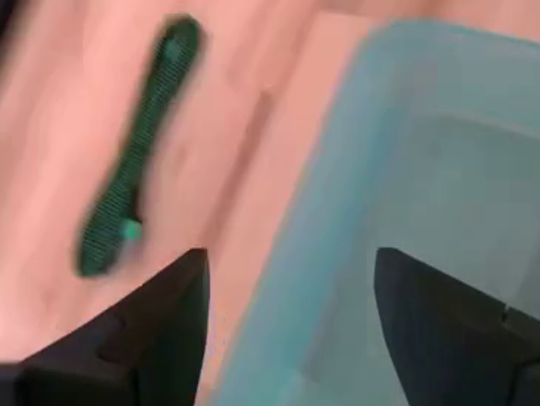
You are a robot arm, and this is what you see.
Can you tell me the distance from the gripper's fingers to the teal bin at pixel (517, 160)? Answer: 14.2 centimetres
